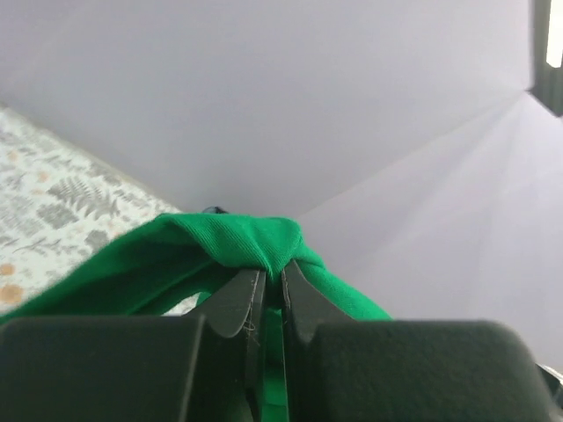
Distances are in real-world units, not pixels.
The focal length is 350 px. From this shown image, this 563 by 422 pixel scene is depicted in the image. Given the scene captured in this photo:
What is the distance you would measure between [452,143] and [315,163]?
409mm

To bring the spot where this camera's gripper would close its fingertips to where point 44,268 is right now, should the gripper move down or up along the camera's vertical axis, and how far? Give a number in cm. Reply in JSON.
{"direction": "down", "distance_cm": 7.1}

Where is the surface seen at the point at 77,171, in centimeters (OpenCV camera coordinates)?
(-41.5, -8.9, 72.1)

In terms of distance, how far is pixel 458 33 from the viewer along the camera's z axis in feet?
2.515

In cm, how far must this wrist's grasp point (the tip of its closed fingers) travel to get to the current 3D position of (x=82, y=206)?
66.1

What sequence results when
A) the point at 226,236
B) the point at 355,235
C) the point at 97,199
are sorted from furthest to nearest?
the point at 355,235 > the point at 97,199 > the point at 226,236

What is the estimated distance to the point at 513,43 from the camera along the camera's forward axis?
82.2 centimetres

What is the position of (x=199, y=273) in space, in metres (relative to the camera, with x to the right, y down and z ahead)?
(-0.031, 0.025, 0.142)

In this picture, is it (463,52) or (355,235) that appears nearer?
(463,52)

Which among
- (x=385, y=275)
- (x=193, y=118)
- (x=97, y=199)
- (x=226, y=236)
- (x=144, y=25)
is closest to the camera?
(x=226, y=236)

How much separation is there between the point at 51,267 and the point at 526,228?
1.025 meters

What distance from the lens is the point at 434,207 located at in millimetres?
961

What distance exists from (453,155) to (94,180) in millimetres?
947

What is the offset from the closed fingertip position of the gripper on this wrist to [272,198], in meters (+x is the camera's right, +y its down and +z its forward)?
(-0.006, -0.068, 0.925)

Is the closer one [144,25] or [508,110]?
[144,25]

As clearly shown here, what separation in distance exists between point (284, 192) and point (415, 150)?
41.9 centimetres

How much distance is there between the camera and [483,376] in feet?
0.098

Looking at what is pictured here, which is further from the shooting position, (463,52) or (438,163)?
(438,163)

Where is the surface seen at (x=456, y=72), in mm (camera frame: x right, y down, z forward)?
(451, -352, 848)

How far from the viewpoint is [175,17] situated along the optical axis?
0.614 m

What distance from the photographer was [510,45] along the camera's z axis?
0.822 meters

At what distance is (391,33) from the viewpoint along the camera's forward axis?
0.730m

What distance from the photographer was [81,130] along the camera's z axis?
73.9cm

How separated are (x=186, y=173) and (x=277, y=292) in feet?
2.731

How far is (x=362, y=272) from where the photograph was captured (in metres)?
0.993

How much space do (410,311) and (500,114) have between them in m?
0.615

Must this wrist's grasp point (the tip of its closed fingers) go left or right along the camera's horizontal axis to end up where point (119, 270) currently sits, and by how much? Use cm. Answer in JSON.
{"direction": "left", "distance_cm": 6.0}
